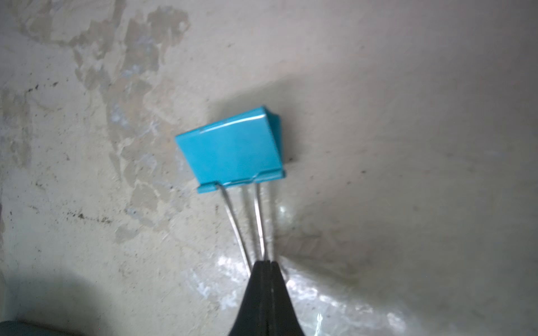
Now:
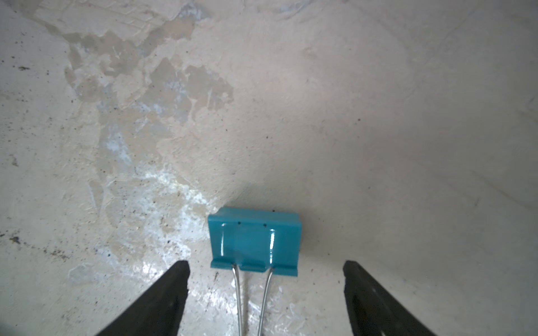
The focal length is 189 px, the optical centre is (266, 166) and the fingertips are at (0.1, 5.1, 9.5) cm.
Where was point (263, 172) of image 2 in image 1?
[234, 86]
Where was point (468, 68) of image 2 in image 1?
out of view
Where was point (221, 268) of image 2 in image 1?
[208, 192]
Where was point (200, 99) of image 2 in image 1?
[164, 41]
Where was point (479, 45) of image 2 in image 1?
out of view
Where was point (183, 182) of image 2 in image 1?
[169, 127]
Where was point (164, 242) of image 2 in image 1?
[168, 189]
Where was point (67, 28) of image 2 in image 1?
[68, 37]
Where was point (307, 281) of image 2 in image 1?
[309, 192]
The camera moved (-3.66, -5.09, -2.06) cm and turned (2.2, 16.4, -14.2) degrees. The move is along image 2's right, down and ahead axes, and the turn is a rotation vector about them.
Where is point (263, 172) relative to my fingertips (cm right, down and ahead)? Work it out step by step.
Same point in image 1: (234, 86)
Lens distortion: small
With the camera's turn undone = (234, 86) rotated by (-2.2, -16.4, 14.2) degrees = (198, 76)
Disparity in y = 76 - 172 = -96 px
Pixels from centre = 76 - 166 = -90 px
Depth = (focal length * move down - pixels from centre * move ahead) / disparity = (189 * (-5.09) - (-90) * (-2.06)) / (-96) = (-962.01 - 185.4) / (-96) = -1147.41 / (-96) = 12.0 cm
Right of the camera = (x - centre x) * depth / focal length = (263 - 266) * 12.0 / 189 = -0.2 cm
Down from the camera = (y - centre y) * depth / focal length = (172 - 166) * 12.0 / 189 = 0.4 cm
Offset = (right, down, depth) - fingertips = (-0.2, 0.4, 12.0) - (0.1, 5.1, 9.5) = (-0.3, -4.7, 2.5) cm
Would closing now pinch that exact spot? no
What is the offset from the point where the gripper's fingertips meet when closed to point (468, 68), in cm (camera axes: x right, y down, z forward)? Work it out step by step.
Same point in image 1: out of view, so can't triangulate
Depth by eye ~ 11.6 cm
Right of the camera ~ 12.5 cm
Down from the camera ~ -5.7 cm
Offset = (right, down, depth) - fingertips = (12.5, -5.7, 11.6) - (0.1, 5.1, 9.5) = (12.4, -10.8, 2.1) cm
Would closing now pinch that exact spot? no
